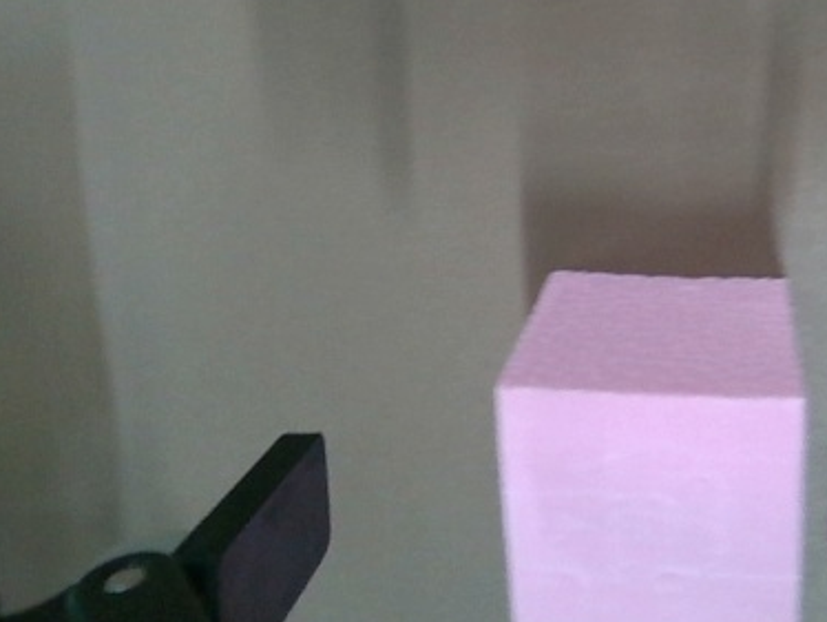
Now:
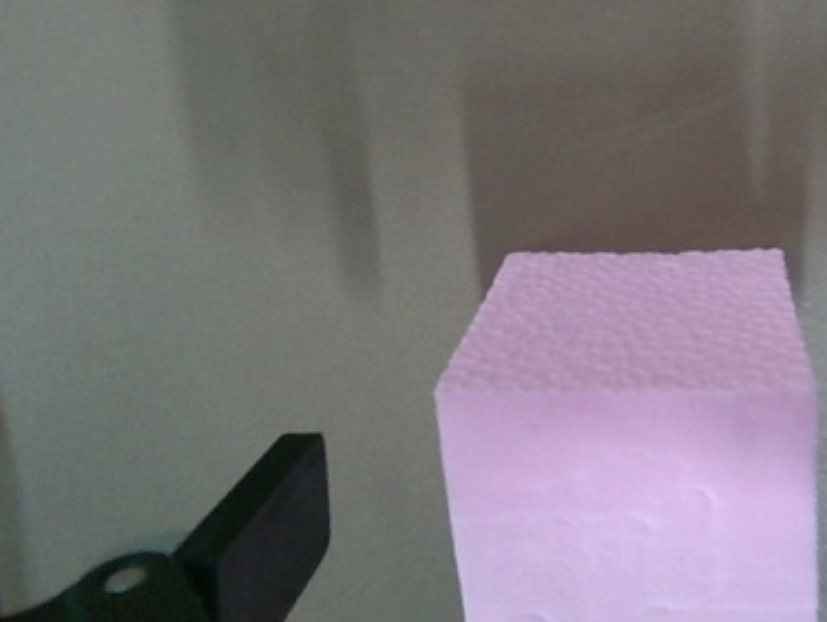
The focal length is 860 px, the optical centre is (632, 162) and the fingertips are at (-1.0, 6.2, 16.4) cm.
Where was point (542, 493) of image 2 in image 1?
[578, 474]
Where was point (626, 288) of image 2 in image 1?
[652, 307]
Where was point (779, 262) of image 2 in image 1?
[783, 290]
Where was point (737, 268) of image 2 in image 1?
[747, 295]
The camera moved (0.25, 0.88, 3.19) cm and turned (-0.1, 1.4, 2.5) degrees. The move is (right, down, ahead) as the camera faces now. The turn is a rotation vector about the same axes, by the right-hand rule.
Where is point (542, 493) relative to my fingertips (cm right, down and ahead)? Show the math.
In image 1: (578, 474)
Lens distortion: small
Without the rotation = (578, 474) rotated by (0.1, -1.4, -2.5) degrees = (571, 475)
Parallax in x = 571 − 542 = 29 px
Pixels from centre = 571 − 632 = -61 px
Depth = (focal length × move right − pixels from centre × move ahead) ÷ parallax = (860 × 0.25 − (-61) × 3.19) ÷ 29 = (215 − (-194.59)) ÷ 29 = 409.59 ÷ 29 = 14.1 cm
Right of the camera = (x − centre x) × depth ÷ focal length = (542 − 632) × 14.1 ÷ 860 = -1.5 cm
Down from the camera = (y − centre y) × depth ÷ focal length = (493 − 162) × 14.1 ÷ 860 = 5.4 cm
Offset = (right, down, depth) − fingertips = (-1.5, 5.4, 14.1) − (-1.0, 6.2, 16.4) = (-0.5, -0.8, -2.3) cm
Between the fingers? yes
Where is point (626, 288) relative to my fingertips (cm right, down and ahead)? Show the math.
In image 1: (652, 307)
Lens distortion: small
Without the rotation = (652, 307) rotated by (0.1, -1.4, -2.5) degrees = (637, 305)
Parallax in y = 305 − 288 = 17 px
Pixels from centre = 305 − 162 = 143 px
Depth = (focal length × move down − pixels from centre × move ahead) ÷ parallax = (860 × 0.88 − 143 × 3.19) ÷ 17 = (756.8 − 456.17) ÷ 17 = 300.63 ÷ 17 = 17.7 cm
Right of the camera = (x − centre x) × depth ÷ focal length = (626 − 632) × 17.7 ÷ 860 = -0.1 cm
Down from the camera = (y − centre y) × depth ÷ focal length = (288 − 162) × 17.7 ÷ 860 = 2.6 cm
Offset = (right, down, depth) − fingertips = (-0.1, 2.6, 17.7) − (-1.0, 6.2, 16.4) = (0.9, -3.6, 1.3) cm
Between the fingers? no
